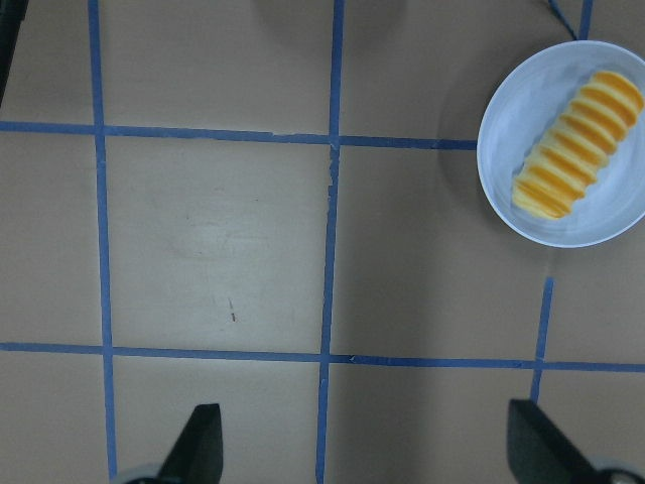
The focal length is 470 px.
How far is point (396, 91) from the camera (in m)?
0.473
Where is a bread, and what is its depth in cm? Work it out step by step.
Position in the image: (576, 144)
Endpoints: (551, 126), (604, 167)
Apparent span = sqrt((604 - 551)^2 + (167 - 126)^2) = 67 px
Real span: about 6.5 cm
Depth = focal length * real span / apparent span = 470 * 6.5 / 67 = 45.6 cm
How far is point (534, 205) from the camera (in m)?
0.476
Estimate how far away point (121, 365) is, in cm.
53.2
